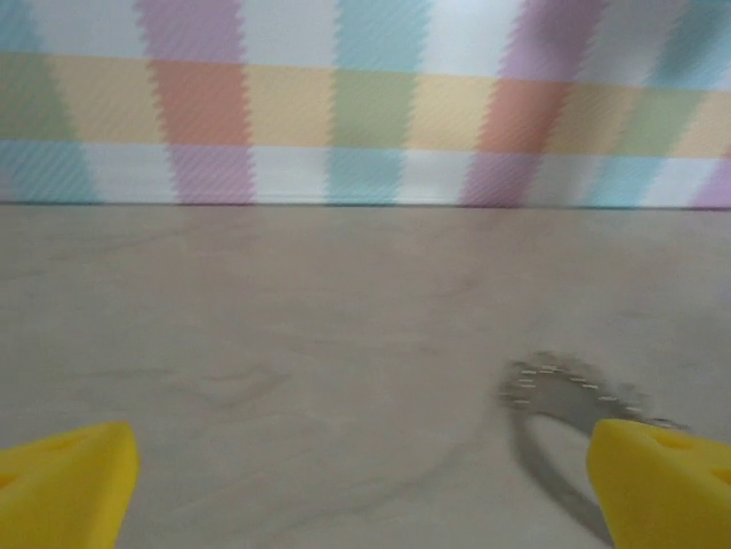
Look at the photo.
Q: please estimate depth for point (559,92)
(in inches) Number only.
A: 19.5
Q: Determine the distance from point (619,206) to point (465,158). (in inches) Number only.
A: 10.2
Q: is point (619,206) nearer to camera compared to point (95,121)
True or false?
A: False
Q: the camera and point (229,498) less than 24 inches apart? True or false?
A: True
